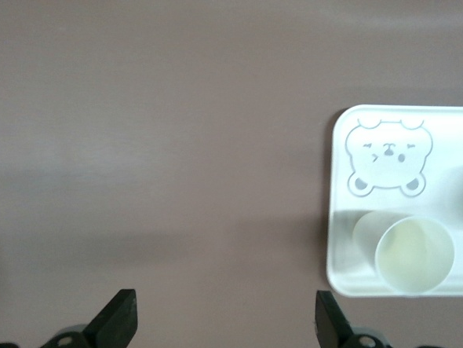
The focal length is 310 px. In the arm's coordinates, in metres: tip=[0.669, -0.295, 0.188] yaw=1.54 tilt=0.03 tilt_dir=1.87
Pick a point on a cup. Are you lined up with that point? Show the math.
Cup: at (409, 249)
Going straight down, the gripper lands at: (231, 232)
Error right in the image ≈ 0.206 m
Error up in the image ≈ -0.023 m
Image right, in the arm's axes = (cos(yaw), sin(yaw)) = (cos(1.54), sin(1.54)) = (0.031, 1.000)
Image up, in the arm's axes = (-sin(yaw), cos(yaw)) = (-1.000, 0.031)
Move = error right × image right + error up × image up = 0.206 × (0.031, 1.000) + (-0.023) × (-1.000, 0.031) = (0.029, 0.205) m
Goal = tip + move = (0.669, -0.295) + (0.029, 0.205) = (0.698, -0.090) m
Distance to move = √(0.029² + 0.205²) = 0.207 m
Lined up (within 0.02 m)? 0.207 ≥ 0.02, so no
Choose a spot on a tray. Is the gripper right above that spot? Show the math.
Tray: at (412, 160)
Going straight down, the gripper lands at: (231, 232)
Error right in the image ≈ 0.213 m
Error up in the image ≈ 0.081 m
Image right, in the arm's axes = (cos(yaw), sin(yaw)) = (cos(1.54), sin(1.54)) = (0.031, 1.000)
Image up, in the arm's axes = (-sin(yaw), cos(yaw)) = (-1.000, 0.031)
Move = error right × image right + error up × image up = 0.213 × (0.031, 1.000) + 0.081 × (-1.000, 0.031) = (-0.074, 0.216) m
Goal = tip + move = (0.669, -0.295) + (-0.074, 0.216) = (0.595, -0.079) m
Distance to move = √((-0.074)² + 0.216²) = 0.228 m
Lined up (within 0.02 m)? 0.228 ≥ 0.02, so no
